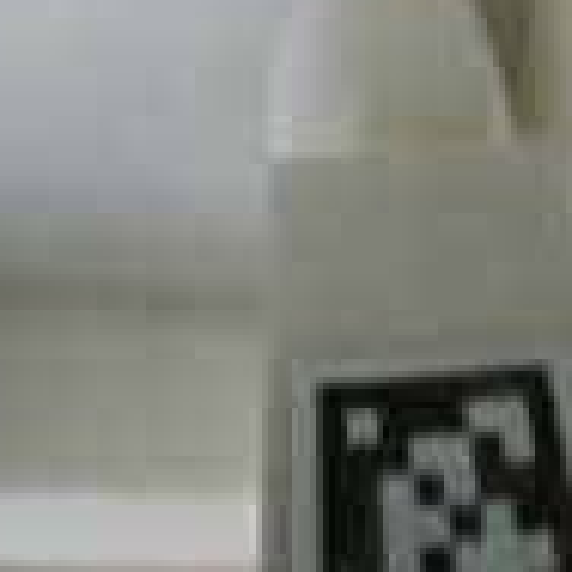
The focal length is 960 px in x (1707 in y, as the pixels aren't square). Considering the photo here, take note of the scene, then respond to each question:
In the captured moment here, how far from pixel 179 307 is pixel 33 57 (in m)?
0.028

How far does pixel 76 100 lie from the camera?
0.441 ft

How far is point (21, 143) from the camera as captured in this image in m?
0.136

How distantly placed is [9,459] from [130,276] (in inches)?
0.86

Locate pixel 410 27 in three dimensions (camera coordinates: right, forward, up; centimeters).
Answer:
(1.6, 12.0, 1.8)

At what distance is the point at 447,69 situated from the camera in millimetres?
117

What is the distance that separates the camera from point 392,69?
0.117 m

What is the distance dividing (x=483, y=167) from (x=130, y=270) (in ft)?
0.211

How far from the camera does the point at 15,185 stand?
0.453 feet

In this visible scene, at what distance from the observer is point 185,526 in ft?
0.443

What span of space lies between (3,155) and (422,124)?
5.9 centimetres

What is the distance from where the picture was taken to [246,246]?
14.2 cm

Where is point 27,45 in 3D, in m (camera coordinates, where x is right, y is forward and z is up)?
(-0.034, 0.132, 0.018)

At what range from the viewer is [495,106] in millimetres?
118

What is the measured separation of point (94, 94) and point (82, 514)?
1.26 inches

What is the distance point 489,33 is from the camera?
132 millimetres

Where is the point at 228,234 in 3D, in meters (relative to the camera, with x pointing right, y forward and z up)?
(-0.008, 0.141, 0.004)
